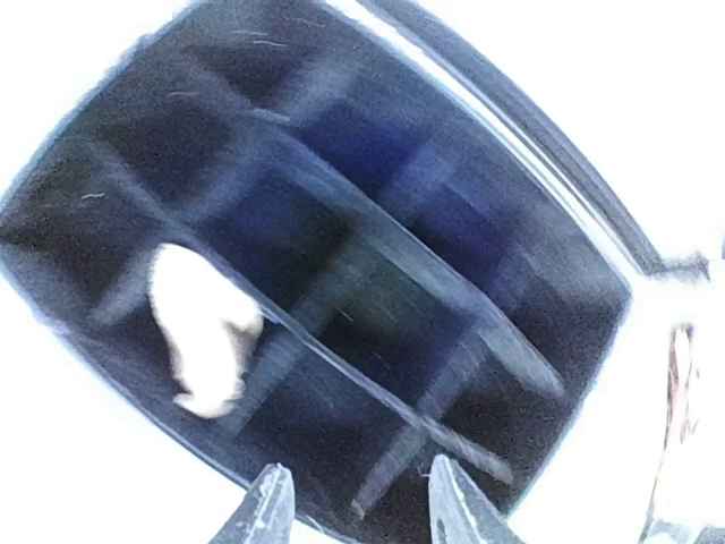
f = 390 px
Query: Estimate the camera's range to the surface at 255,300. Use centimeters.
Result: 21.4 cm.
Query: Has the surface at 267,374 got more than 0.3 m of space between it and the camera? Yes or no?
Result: No.
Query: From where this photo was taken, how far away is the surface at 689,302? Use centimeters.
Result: 34.0 cm.
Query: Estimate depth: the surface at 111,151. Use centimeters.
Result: 18.8 cm.
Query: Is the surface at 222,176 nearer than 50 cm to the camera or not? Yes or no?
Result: Yes.
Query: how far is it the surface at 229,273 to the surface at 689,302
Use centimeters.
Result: 48.5 cm.
